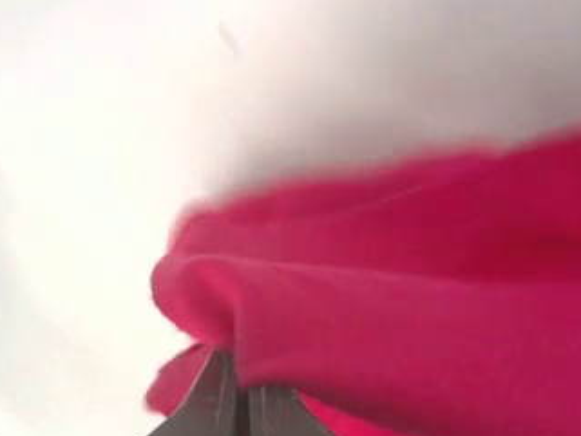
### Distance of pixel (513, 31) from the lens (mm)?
261 mm.

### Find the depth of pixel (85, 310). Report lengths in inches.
14 in.

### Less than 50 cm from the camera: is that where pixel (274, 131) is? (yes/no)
Yes.

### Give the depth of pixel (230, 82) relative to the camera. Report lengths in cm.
31 cm.

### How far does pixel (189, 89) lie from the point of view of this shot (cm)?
31 cm.

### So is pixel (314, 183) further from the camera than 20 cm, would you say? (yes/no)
Yes.

